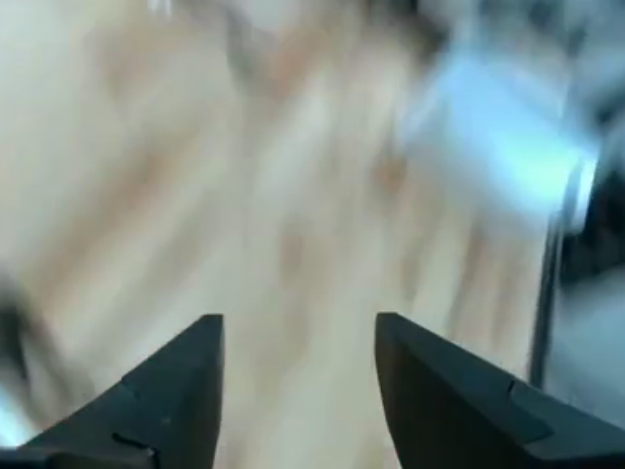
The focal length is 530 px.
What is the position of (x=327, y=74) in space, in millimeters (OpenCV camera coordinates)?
(14, -173, 583)

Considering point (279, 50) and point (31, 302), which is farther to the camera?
point (279, 50)

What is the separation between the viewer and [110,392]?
68 millimetres

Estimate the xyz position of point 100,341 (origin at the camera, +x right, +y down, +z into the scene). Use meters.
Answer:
(-0.137, 0.070, 0.330)

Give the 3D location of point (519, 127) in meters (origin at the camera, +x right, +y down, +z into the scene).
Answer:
(0.222, -0.116, 0.604)

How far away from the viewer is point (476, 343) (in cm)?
50.8

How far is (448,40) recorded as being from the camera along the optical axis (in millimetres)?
706

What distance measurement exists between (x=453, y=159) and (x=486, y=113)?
0.192 feet

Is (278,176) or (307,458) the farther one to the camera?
(278,176)

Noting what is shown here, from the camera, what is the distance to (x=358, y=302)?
45.7cm

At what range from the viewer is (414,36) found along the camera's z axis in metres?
0.712

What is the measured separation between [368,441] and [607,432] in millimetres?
363

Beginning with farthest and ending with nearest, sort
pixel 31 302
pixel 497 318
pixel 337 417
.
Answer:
pixel 497 318
pixel 337 417
pixel 31 302

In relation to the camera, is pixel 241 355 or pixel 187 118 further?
pixel 187 118

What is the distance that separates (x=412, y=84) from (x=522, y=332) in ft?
1.024

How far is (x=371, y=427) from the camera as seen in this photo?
1.339ft

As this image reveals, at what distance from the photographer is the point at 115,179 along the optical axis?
0.391 meters

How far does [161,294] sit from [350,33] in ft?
1.384

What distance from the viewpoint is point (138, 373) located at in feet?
0.243

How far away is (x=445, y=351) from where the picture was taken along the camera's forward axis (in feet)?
0.286

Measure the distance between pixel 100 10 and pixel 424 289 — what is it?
1.271 ft

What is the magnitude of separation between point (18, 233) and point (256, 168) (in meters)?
0.206

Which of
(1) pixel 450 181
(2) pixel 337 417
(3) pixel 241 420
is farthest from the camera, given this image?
(1) pixel 450 181
